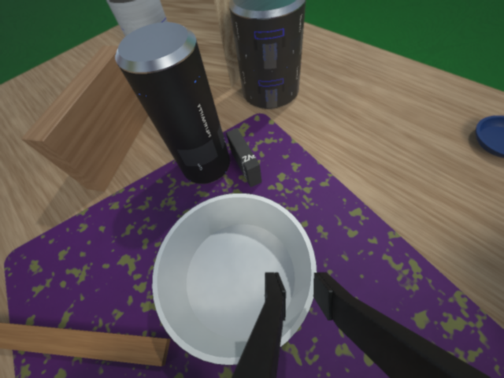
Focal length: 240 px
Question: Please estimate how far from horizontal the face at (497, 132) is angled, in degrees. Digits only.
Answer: 0

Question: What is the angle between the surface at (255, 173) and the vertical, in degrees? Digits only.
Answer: 0

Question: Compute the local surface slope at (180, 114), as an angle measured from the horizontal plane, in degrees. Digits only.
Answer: 90

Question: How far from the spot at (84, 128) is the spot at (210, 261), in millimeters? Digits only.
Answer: 174

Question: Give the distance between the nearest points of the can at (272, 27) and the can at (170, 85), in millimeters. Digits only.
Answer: 76

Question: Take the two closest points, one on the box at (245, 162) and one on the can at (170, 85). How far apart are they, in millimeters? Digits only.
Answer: 4

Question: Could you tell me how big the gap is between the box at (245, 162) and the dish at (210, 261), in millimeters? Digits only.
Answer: 30

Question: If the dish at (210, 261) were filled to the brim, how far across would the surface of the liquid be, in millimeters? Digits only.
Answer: 108

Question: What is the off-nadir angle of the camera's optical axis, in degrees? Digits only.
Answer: 31

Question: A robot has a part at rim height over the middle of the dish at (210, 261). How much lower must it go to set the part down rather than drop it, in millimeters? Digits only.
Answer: 35

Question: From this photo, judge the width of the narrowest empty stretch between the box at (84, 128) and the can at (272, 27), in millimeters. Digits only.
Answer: 123

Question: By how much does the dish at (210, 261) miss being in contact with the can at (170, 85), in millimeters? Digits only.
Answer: 40

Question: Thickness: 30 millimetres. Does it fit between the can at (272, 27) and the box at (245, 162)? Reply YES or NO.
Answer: YES

